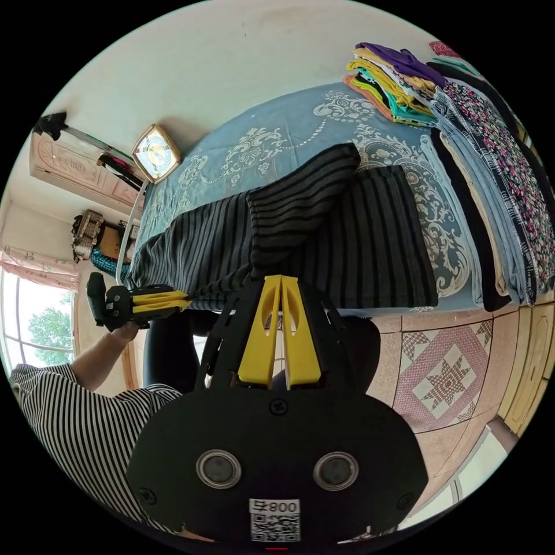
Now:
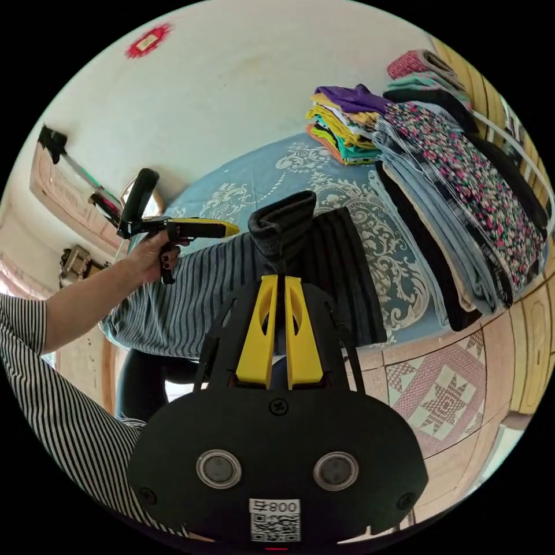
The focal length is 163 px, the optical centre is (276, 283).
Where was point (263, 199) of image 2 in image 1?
[303, 144]
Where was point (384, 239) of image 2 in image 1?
[435, 207]
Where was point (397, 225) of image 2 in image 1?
[447, 196]
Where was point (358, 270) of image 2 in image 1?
[412, 232]
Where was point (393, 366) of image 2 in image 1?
[409, 334]
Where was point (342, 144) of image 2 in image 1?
[394, 101]
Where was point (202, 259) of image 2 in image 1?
[237, 203]
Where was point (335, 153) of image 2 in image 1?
[381, 108]
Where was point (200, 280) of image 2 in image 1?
[234, 224]
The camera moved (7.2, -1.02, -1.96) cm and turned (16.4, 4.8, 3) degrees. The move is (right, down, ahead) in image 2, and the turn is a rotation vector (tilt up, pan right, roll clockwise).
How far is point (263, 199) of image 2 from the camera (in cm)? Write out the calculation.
Match in image 1: (303, 144)
Lens distortion: too large to triangulate
Estimated depth ≈ 52.5 cm
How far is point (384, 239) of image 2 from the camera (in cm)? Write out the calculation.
Match in image 1: (435, 207)
Lens distortion: too large to triangulate
Estimated depth ≈ 31.6 cm
